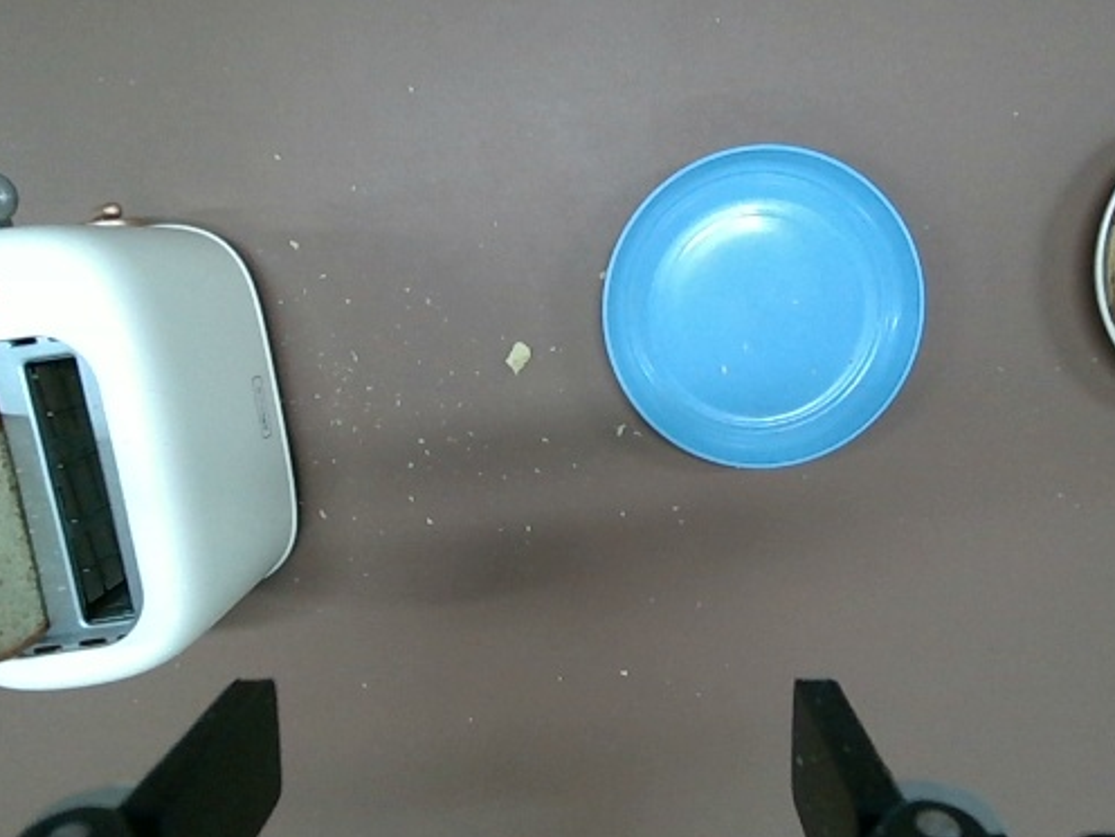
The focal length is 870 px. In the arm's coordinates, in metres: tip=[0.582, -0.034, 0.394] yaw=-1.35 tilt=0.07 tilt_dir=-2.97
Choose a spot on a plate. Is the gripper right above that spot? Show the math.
Plate: pixel (763, 300)
Spot straight below the gripper: (580, 366)
Error right in the image ~ 0.115 m
Error up in the image ~ 0.042 m
Image right, in the arm's axes = (cos(yaw), sin(yaw)) = (cos(-1.35), sin(-1.35)) = (0.219, -0.976)
Image up, in the arm's axes = (-sin(yaw), cos(yaw)) = (0.976, 0.219)
Move = error right * image right + error up * image up = 0.115 * (0.219, -0.976) + 0.042 * (0.976, 0.219) = (0.066, -0.103) m
Goal = tip + move = (0.582, -0.034) + (0.066, -0.103) = (0.648, -0.137) m
Distance to move = sqrt(0.066**2 + (-0.103)**2) = 0.122 m
Lined up (within 0.02 m)? 0.122 >= 0.02, so no
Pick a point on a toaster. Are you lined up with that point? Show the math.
Toaster: pixel (109, 334)
Spot straight below the gripper: (580, 366)
Error right in the image ~ -0.211 m
Error up in the image ~ 0.045 m
Image right, in the arm's axes = (cos(yaw), sin(yaw)) = (cos(-1.35), sin(-1.35)) = (0.219, -0.976)
Image up, in the arm's axes = (-sin(yaw), cos(yaw)) = (0.976, 0.219)
Move = error right * image right + error up * image up = -0.211 * (0.219, -0.976) + 0.045 * (0.976, 0.219) = (-0.002, 0.216) m
Goal = tip + move = (0.582, -0.034) + (-0.002, 0.216) = (0.580, 0.182) m
Distance to move = sqrt((-0.002)**2 + 0.216**2) = 0.216 m
Lined up (within 0.02 m)? 0.216 >= 0.02, so no
